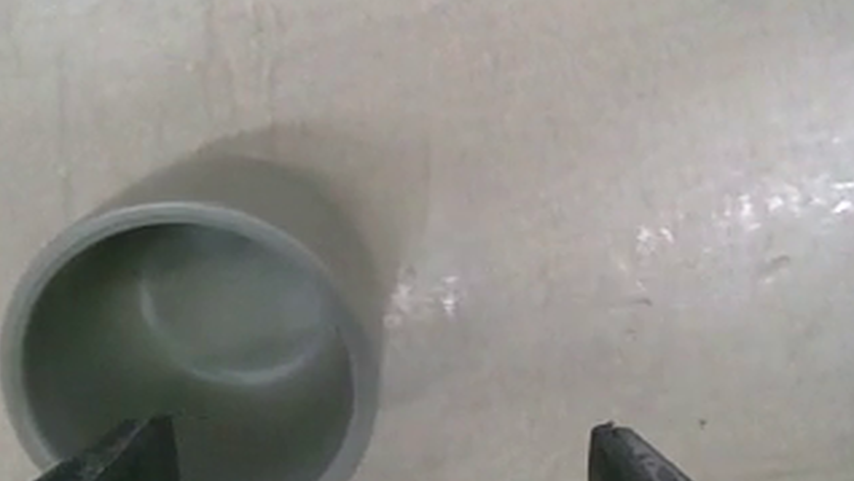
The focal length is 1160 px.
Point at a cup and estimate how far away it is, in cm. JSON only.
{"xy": [192, 369], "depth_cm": 25.2}
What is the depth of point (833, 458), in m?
0.259
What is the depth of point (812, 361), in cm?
25.2
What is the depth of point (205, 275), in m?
0.245
